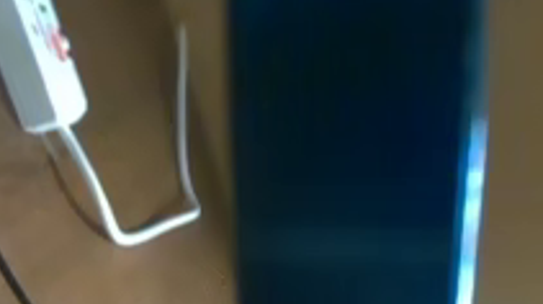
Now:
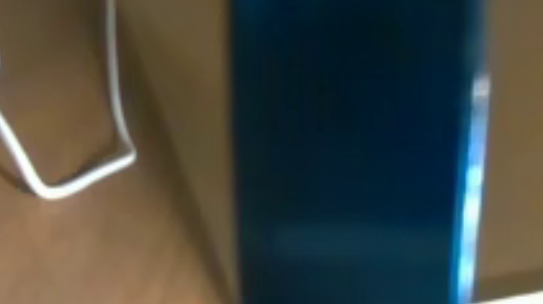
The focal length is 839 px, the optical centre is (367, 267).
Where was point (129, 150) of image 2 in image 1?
[194, 207]
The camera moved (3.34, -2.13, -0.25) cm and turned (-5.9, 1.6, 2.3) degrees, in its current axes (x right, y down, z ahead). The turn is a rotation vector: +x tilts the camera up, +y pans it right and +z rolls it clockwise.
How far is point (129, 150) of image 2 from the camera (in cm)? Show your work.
Match in image 1: (194, 207)
Lens distortion: small
With the camera's turn undone = (194, 207) rotated by (5.9, -1.6, -2.3) degrees = (163, 126)
Disparity in x = 163 - 129 = 34 px
Pixels from centre = 163 - 367 = -204 px
Depth = (focal length * move right - pixels from centre * move ahead) / disparity = (839 * 3.34 - (-204) * (-0.25)) / 34 = (2802.26 - 51) / 34 = 2751.26 / 34 = 80.9 cm
